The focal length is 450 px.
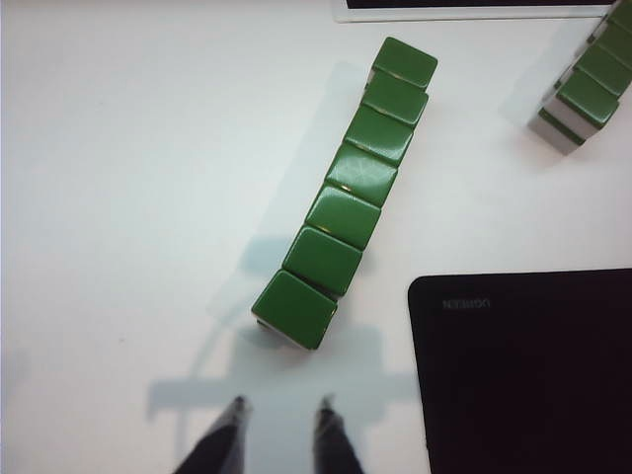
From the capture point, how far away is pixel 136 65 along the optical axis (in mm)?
355

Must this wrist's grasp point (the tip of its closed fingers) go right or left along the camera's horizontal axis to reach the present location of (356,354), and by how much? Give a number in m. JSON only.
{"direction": "right", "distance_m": 0.032}

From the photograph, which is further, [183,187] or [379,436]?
[183,187]

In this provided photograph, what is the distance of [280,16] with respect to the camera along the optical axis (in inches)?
15.33

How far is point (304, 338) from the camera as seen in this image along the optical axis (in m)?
0.266

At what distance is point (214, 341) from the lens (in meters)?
0.299

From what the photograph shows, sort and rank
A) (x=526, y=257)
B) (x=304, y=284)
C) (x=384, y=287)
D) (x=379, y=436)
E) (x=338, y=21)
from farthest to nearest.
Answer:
1. (x=338, y=21)
2. (x=526, y=257)
3. (x=384, y=287)
4. (x=379, y=436)
5. (x=304, y=284)

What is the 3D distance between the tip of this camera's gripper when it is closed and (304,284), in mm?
181

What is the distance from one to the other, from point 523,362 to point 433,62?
231 mm

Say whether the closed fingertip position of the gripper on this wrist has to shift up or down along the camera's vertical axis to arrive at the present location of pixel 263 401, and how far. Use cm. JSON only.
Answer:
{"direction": "down", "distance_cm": 6.8}

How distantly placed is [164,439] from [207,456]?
0.226 m

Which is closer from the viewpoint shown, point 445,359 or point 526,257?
point 445,359

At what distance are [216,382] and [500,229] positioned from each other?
0.241 m

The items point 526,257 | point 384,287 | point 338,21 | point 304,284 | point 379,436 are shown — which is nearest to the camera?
point 304,284

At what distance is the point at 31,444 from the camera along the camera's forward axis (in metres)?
0.267

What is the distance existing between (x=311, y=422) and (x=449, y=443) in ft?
0.305

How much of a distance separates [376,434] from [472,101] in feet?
0.926

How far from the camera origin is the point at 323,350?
0.308 metres

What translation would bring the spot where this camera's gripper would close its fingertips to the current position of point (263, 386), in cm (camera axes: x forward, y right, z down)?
(20.0, -3.1, 6.0)

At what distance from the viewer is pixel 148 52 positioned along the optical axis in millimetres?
360

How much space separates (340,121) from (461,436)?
24.9 cm

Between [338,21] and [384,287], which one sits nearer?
[384,287]

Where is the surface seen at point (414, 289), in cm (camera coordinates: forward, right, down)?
(32.7, 6.6, 3.8)

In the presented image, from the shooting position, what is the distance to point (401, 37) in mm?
402

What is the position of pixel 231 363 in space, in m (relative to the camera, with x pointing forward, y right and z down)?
(0.297, -0.061, 0.083)

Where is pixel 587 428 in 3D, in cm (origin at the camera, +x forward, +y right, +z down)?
(31.4, 18.3, 13.3)

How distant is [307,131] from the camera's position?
358 mm
